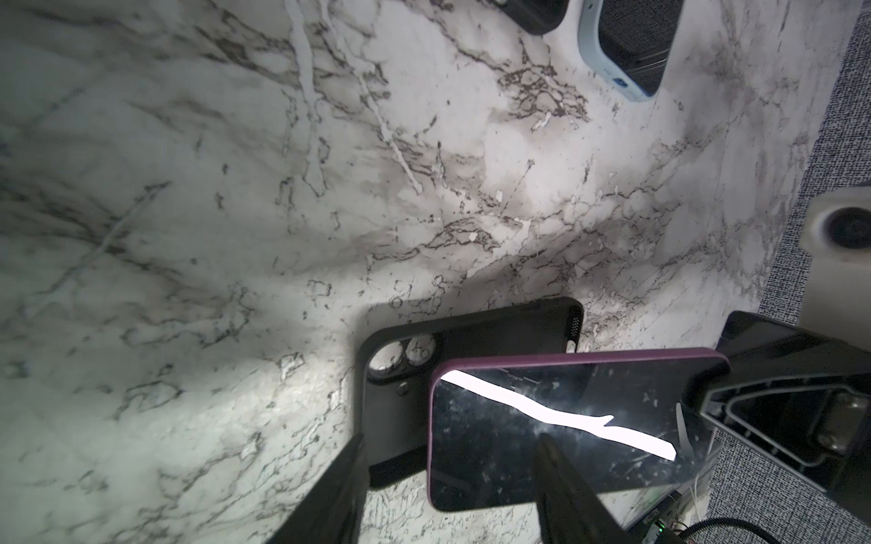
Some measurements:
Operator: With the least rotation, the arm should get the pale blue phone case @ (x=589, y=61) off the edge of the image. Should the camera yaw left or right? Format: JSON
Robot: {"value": "left"}
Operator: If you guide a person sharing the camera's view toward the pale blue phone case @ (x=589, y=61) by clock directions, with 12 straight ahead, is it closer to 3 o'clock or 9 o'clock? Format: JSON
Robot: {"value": "3 o'clock"}
